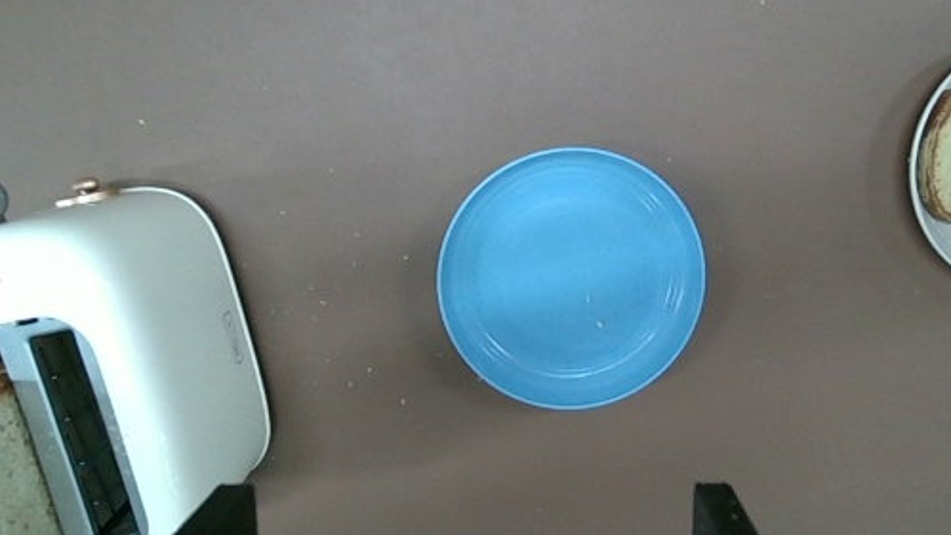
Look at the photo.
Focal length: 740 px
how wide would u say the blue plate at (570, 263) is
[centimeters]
19.8 cm
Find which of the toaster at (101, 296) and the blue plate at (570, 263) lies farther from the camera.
the blue plate
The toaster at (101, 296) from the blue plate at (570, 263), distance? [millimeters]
310 mm
